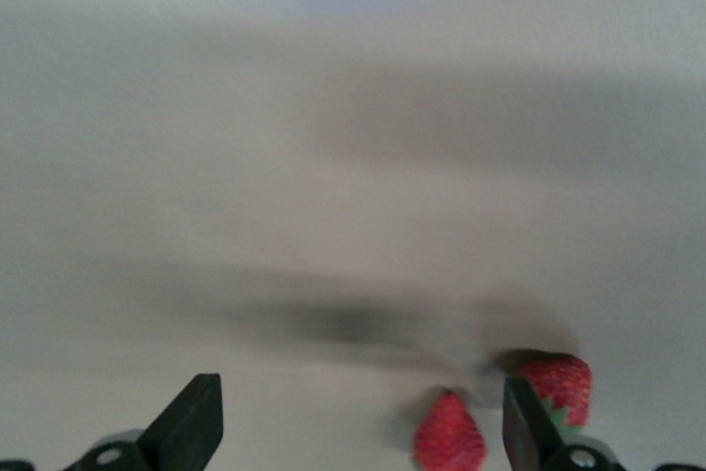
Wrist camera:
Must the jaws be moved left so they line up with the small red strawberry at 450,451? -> No
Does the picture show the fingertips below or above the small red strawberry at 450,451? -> Above
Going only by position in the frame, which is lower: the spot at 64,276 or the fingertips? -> The fingertips
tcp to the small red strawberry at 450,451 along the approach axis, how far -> About 2.5 cm
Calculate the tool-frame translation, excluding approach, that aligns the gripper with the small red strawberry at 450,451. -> Right 3.2 cm and down 4.0 cm
